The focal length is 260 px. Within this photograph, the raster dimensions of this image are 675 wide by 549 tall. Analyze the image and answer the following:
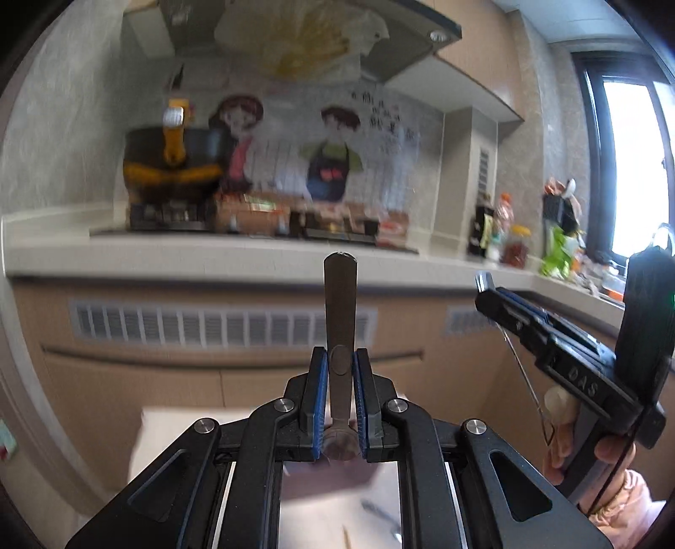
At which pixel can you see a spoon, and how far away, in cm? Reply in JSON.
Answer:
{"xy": [340, 313], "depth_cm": 12.1}

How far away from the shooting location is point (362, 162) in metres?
0.924

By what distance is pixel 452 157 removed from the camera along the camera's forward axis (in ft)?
3.189

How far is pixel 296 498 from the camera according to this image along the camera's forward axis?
26.2cm

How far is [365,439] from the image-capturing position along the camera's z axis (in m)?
0.065

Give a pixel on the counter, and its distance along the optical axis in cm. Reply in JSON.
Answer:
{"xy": [211, 258], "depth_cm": 32.0}

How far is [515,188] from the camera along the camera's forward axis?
2.805 ft

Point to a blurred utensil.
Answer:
[380,513]

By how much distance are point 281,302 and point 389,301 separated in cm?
19.7

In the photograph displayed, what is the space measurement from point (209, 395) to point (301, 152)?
81.0 centimetres

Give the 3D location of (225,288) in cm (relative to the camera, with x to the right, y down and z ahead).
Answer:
(-16.8, 0.4, 36.1)

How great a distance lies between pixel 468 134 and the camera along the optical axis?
0.865 m

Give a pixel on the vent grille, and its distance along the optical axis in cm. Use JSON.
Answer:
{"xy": [203, 325], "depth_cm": 36.3}

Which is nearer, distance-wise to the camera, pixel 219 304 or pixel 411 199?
pixel 219 304

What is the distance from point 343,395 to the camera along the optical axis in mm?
113

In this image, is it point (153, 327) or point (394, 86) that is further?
point (394, 86)

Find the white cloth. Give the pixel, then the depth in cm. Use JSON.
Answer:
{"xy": [169, 427], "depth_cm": 33.5}

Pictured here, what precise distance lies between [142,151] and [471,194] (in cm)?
110.4

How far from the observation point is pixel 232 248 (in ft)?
1.072

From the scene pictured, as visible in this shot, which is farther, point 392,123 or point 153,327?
point 392,123

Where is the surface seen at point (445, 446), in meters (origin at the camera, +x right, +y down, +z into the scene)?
(0.032, 0.047, 0.061)

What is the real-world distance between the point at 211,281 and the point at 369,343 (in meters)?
0.303
